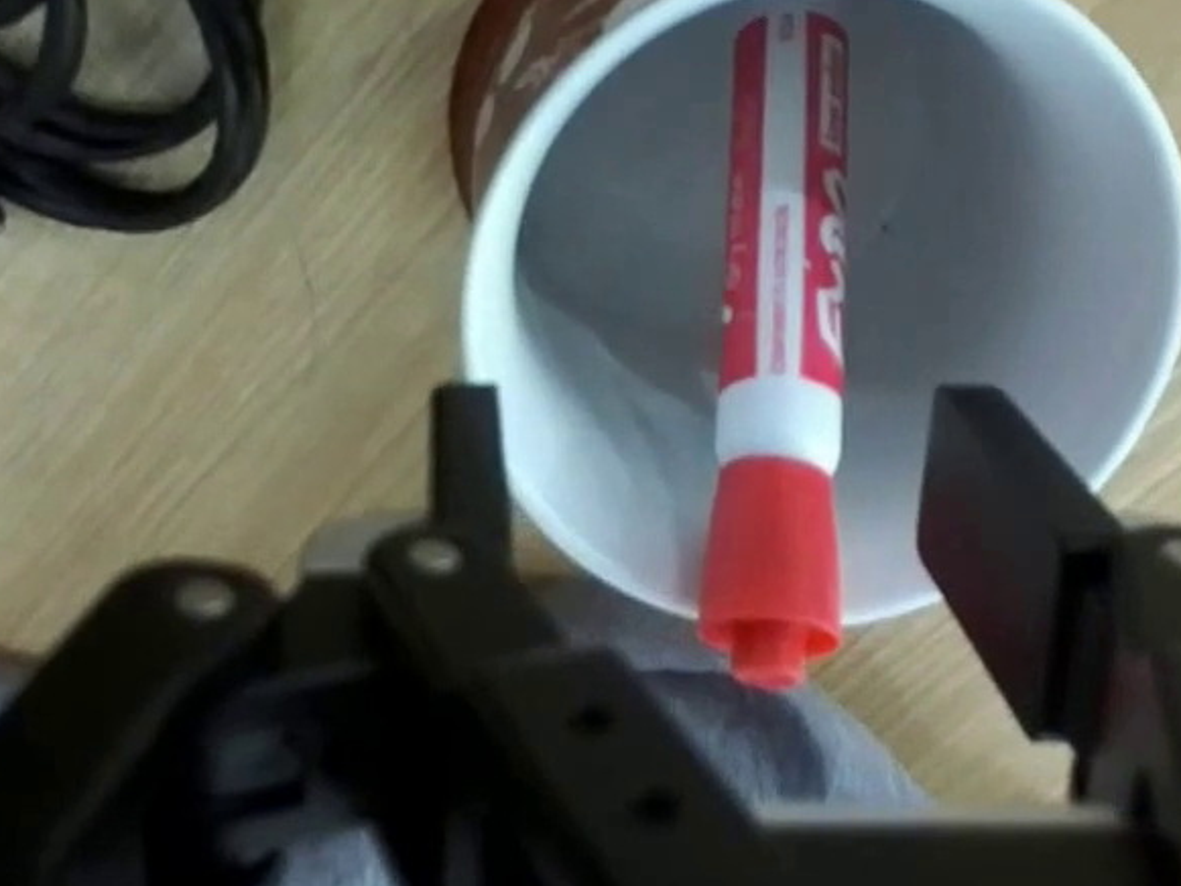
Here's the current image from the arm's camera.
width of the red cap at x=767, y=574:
0.016m
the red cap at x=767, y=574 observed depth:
0.184m
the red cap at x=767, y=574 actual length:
0.029m
